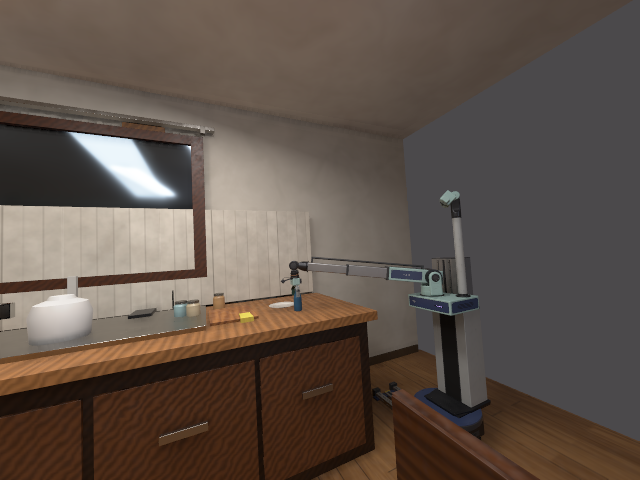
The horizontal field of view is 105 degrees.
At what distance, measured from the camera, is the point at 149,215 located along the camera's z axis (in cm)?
203.6

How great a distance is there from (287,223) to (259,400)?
1.556 m

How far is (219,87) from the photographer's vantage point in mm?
2172

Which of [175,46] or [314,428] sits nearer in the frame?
[314,428]

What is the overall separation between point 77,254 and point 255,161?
1612 millimetres

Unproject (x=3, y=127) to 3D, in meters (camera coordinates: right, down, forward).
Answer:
(-2.218, -0.788, 1.740)

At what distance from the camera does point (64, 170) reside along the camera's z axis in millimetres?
1860

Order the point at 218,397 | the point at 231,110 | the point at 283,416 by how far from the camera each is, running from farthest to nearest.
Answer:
1. the point at 231,110
2. the point at 283,416
3. the point at 218,397

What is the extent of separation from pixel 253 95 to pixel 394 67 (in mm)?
1262

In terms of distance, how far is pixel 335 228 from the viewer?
287.2 cm

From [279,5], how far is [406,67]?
1116 mm

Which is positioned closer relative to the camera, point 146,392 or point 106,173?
point 146,392

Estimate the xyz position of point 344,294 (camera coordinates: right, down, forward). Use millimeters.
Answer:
(282, 628, 2861)

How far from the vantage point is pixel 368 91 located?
2.341 metres

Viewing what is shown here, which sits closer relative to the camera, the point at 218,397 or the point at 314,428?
the point at 218,397

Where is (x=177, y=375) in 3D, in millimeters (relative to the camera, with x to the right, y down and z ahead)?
(-715, 680, 1246)

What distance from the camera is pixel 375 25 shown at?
165.5 cm

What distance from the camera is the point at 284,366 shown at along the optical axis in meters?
1.459

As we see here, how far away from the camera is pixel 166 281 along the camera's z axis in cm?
205.3

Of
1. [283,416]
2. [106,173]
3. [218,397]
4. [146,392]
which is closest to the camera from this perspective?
[146,392]

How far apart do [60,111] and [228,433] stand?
8.396 feet

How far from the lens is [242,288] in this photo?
90.57 inches

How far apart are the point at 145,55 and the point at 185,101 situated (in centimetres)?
50.9
